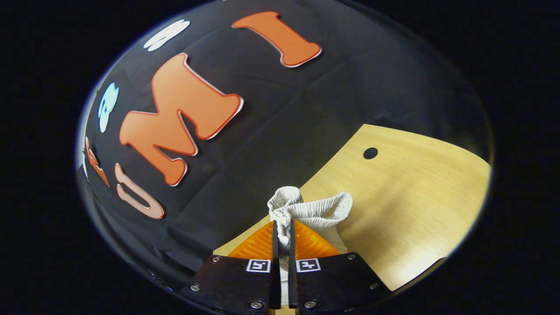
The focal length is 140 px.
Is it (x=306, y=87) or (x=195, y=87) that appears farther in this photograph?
(x=306, y=87)

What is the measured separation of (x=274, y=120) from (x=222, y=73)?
0.233m

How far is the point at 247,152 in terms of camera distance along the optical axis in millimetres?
416

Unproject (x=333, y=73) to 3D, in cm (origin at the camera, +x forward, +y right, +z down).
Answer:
(37.7, 18.4, -34.5)

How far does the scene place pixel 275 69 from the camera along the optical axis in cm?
33.6

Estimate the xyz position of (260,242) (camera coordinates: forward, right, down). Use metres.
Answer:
(0.093, -0.016, 0.072)

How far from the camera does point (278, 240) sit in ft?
0.323

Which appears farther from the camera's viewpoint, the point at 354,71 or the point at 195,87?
the point at 354,71

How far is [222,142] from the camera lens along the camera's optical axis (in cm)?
38.4

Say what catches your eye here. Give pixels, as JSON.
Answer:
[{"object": "table", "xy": [415, 210]}]

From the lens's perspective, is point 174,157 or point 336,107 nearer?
point 174,157

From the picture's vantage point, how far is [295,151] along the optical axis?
45.7cm

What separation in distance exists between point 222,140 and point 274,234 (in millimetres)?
352

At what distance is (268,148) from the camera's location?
0.431m

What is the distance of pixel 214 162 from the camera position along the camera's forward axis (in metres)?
0.399

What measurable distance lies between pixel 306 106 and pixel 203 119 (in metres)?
0.319

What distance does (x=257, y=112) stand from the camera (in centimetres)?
38.6

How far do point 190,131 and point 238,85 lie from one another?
203mm
